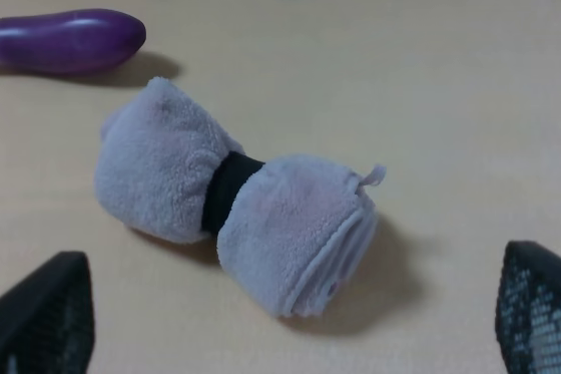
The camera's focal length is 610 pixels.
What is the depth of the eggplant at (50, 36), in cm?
49.6
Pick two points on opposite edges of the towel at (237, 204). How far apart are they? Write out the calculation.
Real size: about 17.5 cm
Edge pixels: (101, 149), (362, 255)
Size in pixels = sqrt((362 - 101)^2 + (255 - 149)^2) = 282 px
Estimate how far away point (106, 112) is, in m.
0.510
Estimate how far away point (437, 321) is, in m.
0.387
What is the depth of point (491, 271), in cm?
41.1
